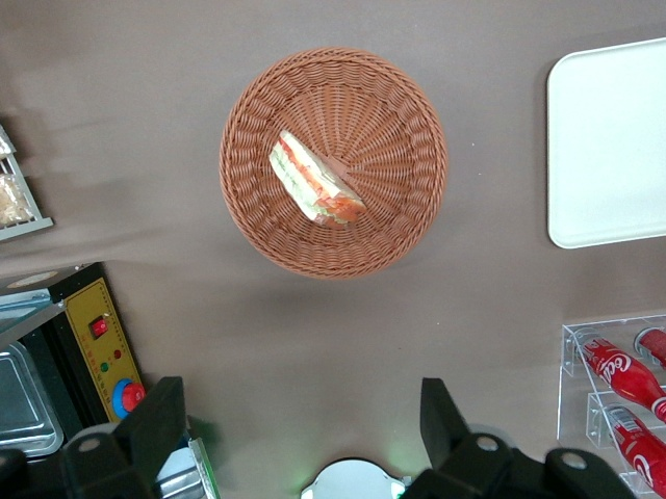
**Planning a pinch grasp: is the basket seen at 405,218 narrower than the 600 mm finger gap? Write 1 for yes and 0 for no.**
1

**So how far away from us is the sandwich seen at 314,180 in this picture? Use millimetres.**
471

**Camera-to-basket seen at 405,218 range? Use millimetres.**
558

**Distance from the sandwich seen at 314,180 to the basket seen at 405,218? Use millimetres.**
153

